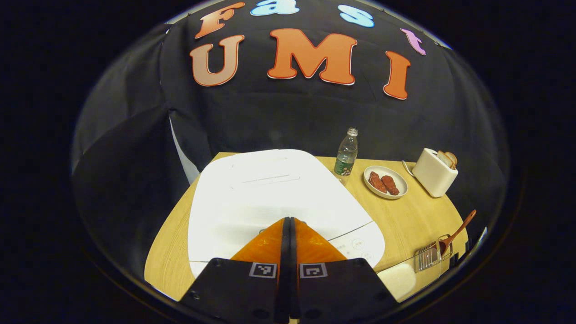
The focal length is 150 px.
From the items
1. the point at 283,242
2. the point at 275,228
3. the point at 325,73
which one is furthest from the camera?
the point at 325,73

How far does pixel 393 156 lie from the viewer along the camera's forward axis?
0.65 metres

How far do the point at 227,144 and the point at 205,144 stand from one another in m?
0.18

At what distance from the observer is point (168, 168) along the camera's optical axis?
646mm

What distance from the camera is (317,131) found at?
606 millimetres

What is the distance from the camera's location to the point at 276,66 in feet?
1.42

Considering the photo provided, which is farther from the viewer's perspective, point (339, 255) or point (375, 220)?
point (375, 220)

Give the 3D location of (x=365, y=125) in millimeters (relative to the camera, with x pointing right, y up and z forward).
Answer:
(349, 185, 569)

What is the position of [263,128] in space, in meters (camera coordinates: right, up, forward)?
(-0.109, 0.169, 0.617)

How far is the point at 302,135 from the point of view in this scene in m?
0.62

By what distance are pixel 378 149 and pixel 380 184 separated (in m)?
0.29

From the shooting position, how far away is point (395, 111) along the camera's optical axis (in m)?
0.50

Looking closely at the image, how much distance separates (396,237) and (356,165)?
0.41 meters

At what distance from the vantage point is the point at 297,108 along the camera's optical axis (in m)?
0.55

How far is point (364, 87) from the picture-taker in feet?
1.51

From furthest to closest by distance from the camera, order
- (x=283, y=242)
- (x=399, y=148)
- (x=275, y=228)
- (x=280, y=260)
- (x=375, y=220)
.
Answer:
(x=399, y=148) > (x=375, y=220) > (x=275, y=228) > (x=283, y=242) > (x=280, y=260)

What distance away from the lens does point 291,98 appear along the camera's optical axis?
20.59 inches

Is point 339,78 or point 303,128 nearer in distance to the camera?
point 339,78

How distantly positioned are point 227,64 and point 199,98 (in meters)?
0.24

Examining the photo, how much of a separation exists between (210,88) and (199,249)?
0.67m

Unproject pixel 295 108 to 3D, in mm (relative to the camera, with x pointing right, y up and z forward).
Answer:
(30, 242, 549)

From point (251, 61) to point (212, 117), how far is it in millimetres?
350

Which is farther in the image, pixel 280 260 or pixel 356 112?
pixel 356 112
